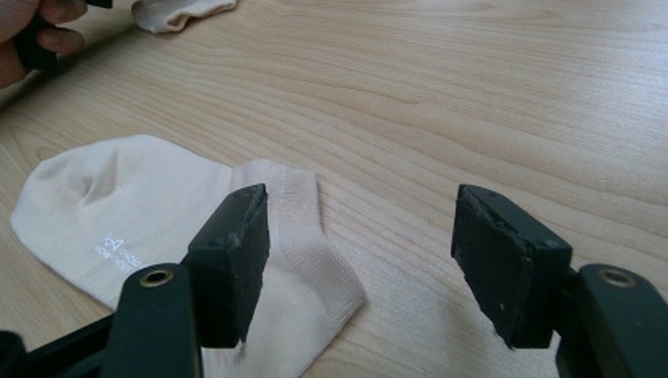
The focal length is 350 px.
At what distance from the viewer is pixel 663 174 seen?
132 millimetres

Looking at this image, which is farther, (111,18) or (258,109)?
(111,18)

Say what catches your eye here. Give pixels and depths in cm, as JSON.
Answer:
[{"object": "cuff", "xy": [304, 240], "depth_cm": 13.9}]

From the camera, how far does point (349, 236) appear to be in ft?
0.475

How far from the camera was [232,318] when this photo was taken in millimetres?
69

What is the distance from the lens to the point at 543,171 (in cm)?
14.3

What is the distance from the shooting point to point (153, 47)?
27.7 centimetres

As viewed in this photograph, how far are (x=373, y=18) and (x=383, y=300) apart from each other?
0.189 metres

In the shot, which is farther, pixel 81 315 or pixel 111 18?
pixel 111 18

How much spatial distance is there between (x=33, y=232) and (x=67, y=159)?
0.041 meters

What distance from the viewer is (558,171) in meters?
0.142

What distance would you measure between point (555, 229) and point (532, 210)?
0.010 m

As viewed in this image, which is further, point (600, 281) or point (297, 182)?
point (297, 182)

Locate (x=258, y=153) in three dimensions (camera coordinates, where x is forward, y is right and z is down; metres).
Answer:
(0.184, -0.039, -0.019)

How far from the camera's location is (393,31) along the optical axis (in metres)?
0.222

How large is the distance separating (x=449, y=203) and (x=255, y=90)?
0.450 ft

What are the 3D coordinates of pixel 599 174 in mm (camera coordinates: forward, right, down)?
(137, 104, -6)

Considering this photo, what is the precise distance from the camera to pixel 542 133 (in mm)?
154
